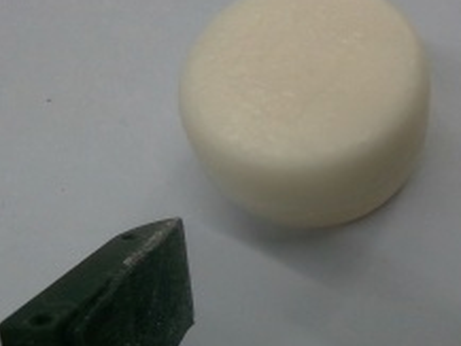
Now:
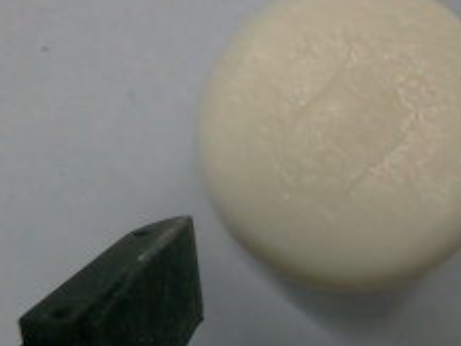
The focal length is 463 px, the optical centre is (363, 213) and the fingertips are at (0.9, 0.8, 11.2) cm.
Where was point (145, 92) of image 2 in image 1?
[135, 117]
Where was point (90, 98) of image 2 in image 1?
[87, 129]
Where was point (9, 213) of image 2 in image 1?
[12, 230]
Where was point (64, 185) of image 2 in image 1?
[64, 199]
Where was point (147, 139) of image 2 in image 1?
[138, 152]
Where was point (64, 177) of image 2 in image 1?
[64, 193]
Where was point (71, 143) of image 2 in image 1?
[70, 165]
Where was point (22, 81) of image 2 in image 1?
[28, 126]
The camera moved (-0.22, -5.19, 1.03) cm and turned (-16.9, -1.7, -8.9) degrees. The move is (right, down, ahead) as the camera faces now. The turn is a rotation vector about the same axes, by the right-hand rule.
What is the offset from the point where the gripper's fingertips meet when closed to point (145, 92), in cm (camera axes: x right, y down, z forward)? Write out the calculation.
Same point in image 1: (135, 117)
Lens distortion: small
Corrected for the turn = (135, 117) rotated by (16.9, 1.7, 8.9) degrees = (155, -76)
Shift in y = -76 - 92 = -168 px
Pixels from centre = -76 - 213 = -289 px
Depth = (focal length × move down - pixels from centre × move ahead) / shift = (463 × (-5.19) - (-289) × 1.03) / (-168) = (-2402.97 - (-297.67)) / (-168) = -2105.3 / (-168) = 12.5 cm
Right of the camera = (x - centre x) × depth / focal length = (145 - 363) × 12.5 / 463 = -5.9 cm
Down from the camera = (y - centre y) × depth / focal length = (92 - 213) × 12.5 / 463 = -3.3 cm
Offset = (right, down, depth) - fingertips = (-5.9, -3.3, 12.5) - (0.9, 0.8, 11.2) = (-6.8, -4.1, 1.3) cm
Between the fingers? no
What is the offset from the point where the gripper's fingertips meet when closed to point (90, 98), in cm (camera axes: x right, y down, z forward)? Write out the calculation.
Same point in image 1: (87, 129)
Lens distortion: small
Corrected for the turn = (87, 129) rotated by (16.9, 1.7, 8.9) degrees = (103, -69)
Shift in y = -69 - 98 = -167 px
Pixels from centre = -69 - 213 = -282 px
Depth = (focal length × move down - pixels from centre × move ahead) / shift = (463 × (-5.19) - (-282) × 1.03) / (-167) = (-2402.97 - (-290.46)) / (-167) = -2112.51 / (-167) = 12.6 cm
Right of the camera = (x - centre x) × depth / focal length = (90 - 363) × 12.6 / 463 = -7.4 cm
Down from the camera = (y - centre y) × depth / focal length = (98 - 213) × 12.6 / 463 = -3.1 cm
Offset = (right, down, depth) - fingertips = (-7.4, -3.1, 12.6) - (0.9, 0.8, 11.2) = (-8.3, -3.9, 1.4) cm
Between the fingers? no
